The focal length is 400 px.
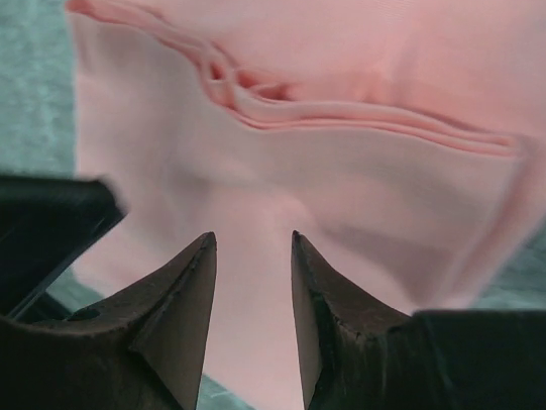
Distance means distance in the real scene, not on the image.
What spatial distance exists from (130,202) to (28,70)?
0.384ft

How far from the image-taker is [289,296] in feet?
0.726

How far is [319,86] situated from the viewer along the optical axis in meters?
0.167

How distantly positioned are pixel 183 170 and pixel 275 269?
7.6 centimetres

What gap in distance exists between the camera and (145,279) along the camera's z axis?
99 millimetres

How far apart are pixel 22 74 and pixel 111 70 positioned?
3.74 inches

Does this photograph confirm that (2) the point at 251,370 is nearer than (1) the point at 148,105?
No

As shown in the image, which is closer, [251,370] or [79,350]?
[79,350]

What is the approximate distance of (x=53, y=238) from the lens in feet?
0.487

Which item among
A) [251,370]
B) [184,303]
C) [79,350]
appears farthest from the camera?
[251,370]

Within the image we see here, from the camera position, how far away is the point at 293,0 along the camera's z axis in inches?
6.22

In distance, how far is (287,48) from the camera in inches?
6.59

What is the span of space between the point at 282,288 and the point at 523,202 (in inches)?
4.89

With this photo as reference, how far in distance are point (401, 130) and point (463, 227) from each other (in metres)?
0.046

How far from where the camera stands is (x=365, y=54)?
15.2 centimetres

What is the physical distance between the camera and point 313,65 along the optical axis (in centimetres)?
16.5

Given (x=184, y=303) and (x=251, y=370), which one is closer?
(x=184, y=303)

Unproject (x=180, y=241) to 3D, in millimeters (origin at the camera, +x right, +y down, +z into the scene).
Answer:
(-59, 23, 251)

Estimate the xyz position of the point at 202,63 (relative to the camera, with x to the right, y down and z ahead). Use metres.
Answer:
(-0.034, -0.069, 0.189)

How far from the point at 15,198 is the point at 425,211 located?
156 mm

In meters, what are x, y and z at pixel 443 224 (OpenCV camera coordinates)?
(0.070, 0.008, 0.163)

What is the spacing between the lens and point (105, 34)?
0.696 feet

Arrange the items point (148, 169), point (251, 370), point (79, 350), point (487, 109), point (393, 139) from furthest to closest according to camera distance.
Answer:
point (251, 370) > point (148, 169) > point (393, 139) > point (487, 109) > point (79, 350)
